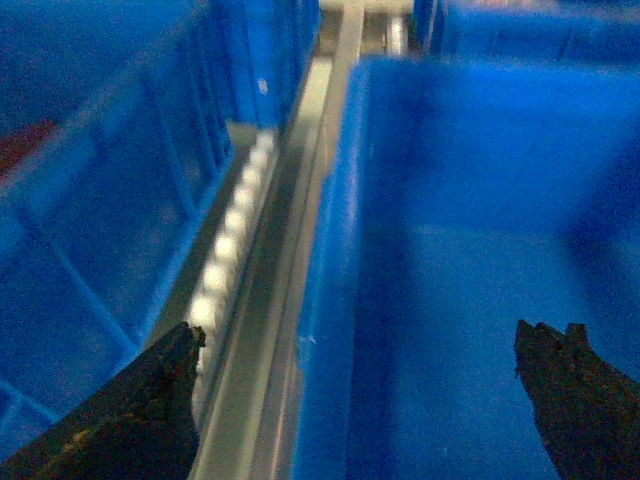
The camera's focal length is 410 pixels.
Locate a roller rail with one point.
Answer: x=231, y=251
